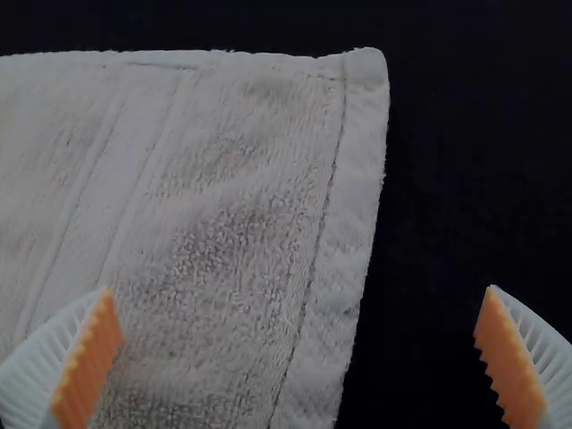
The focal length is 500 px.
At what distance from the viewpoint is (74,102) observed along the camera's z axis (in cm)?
17.8

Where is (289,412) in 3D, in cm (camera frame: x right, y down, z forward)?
(-0.1, 4.9, 12.0)

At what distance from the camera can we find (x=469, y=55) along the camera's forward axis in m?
0.178

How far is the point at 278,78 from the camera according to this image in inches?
6.72

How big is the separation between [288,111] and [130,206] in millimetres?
62

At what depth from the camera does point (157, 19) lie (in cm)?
20.0

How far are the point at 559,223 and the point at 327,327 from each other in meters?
0.085

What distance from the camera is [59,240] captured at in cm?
14.7

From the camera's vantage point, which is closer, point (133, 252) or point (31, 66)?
point (133, 252)

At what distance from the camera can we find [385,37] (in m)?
0.184

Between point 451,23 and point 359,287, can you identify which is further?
point 451,23

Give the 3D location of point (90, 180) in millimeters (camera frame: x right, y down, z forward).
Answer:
(-70, -16, 158)

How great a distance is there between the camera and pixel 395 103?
0.548 ft

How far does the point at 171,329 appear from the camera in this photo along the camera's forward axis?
0.130m

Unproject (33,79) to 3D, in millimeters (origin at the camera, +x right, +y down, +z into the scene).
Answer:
(-120, -67, 188)

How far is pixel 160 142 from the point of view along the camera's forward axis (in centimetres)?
16.1

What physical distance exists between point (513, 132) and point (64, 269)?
0.161 metres

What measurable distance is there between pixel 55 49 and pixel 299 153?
0.459ft

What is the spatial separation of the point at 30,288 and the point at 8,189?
0.047 m

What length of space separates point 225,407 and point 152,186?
0.074 m
